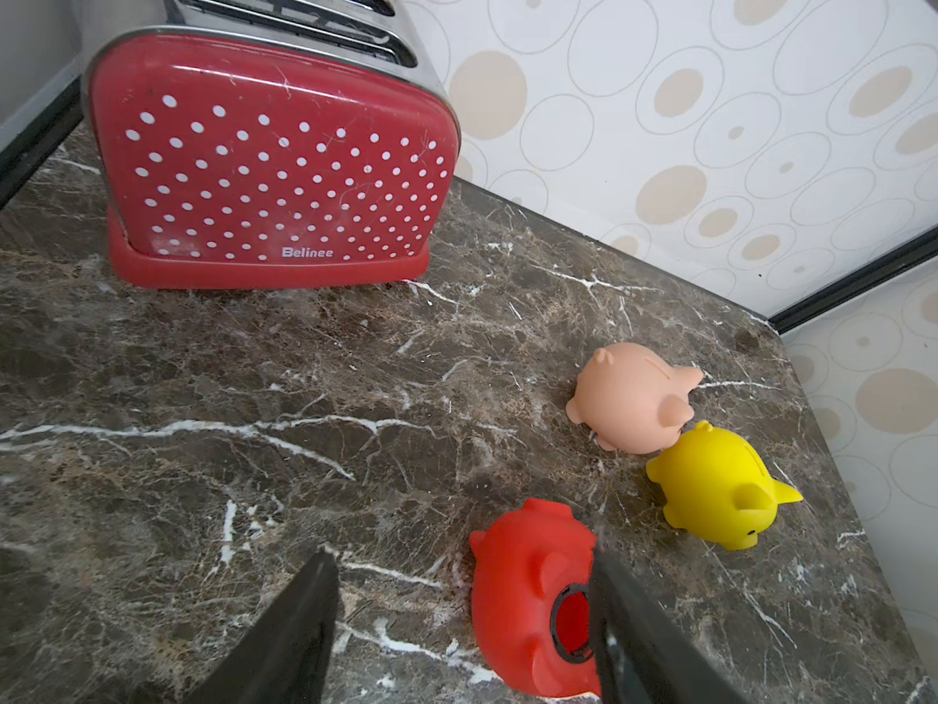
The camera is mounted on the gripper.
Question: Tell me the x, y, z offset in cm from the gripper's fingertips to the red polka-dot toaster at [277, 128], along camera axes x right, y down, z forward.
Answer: [-11.7, -18.4, 15.6]

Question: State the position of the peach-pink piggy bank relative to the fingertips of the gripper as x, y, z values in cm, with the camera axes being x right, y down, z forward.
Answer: [17.4, -1.2, 30.4]

